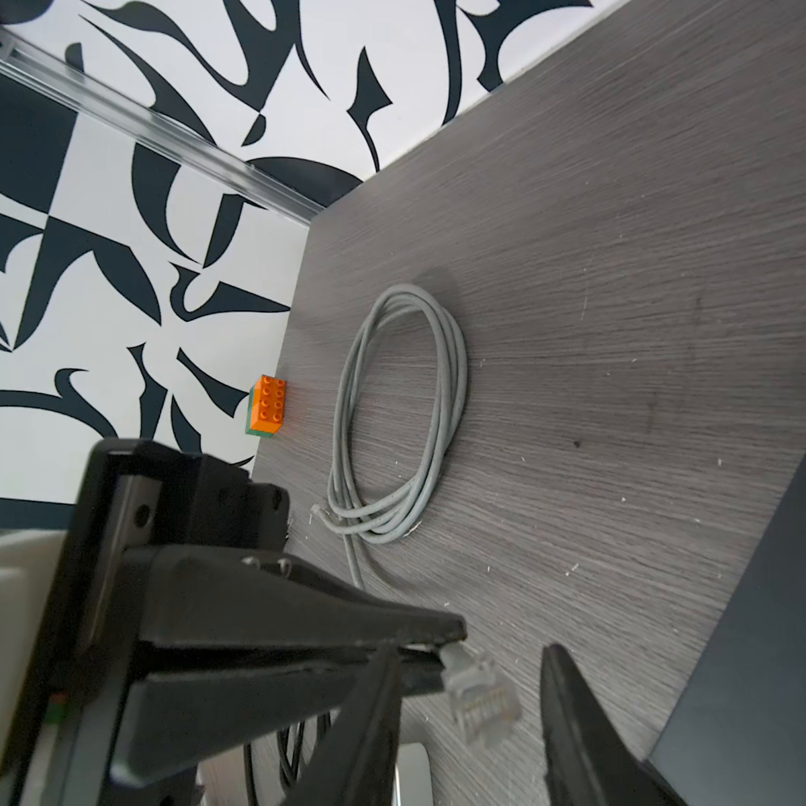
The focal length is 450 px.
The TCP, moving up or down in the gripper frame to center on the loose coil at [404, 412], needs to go 8.2 centimeters down.
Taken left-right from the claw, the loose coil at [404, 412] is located 5.0 centimeters left.
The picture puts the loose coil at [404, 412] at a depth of 37.0 centimeters.
